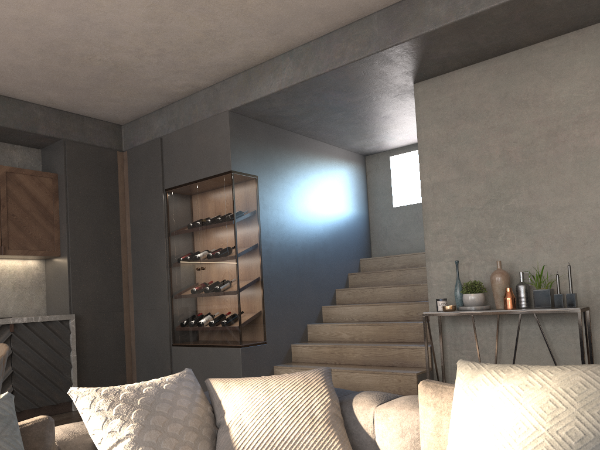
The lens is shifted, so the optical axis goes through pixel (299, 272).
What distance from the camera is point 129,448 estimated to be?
5.29ft

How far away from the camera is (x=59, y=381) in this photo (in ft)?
16.5

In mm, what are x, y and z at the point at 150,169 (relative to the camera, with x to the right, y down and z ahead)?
(-1586, -1100, 5503)

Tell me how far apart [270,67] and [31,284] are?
334 cm

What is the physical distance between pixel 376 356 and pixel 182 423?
3.07m

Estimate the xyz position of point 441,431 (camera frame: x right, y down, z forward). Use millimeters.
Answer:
(444, 499, 1624)

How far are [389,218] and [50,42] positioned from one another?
13.4ft

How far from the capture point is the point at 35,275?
18.0ft

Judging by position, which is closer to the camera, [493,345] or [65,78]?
[493,345]

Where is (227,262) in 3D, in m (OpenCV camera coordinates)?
(-0.68, -0.10, 4.81)

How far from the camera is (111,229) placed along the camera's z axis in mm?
5647

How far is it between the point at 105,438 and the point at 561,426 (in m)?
1.32

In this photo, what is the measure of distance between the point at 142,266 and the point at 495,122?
375 cm

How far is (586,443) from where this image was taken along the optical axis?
1.23 meters

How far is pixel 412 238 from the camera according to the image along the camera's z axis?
246 inches

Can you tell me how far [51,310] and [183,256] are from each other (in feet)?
5.18

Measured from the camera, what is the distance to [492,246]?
4.01 metres

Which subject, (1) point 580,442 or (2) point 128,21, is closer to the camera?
(1) point 580,442

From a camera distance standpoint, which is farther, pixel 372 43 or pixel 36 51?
pixel 36 51

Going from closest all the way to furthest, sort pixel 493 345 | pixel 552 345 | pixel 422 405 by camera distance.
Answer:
pixel 422 405
pixel 552 345
pixel 493 345

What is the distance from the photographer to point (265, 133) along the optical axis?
518 centimetres

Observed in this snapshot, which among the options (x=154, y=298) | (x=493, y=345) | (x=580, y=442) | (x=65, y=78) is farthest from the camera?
(x=154, y=298)

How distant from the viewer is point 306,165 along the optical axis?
18.6 ft
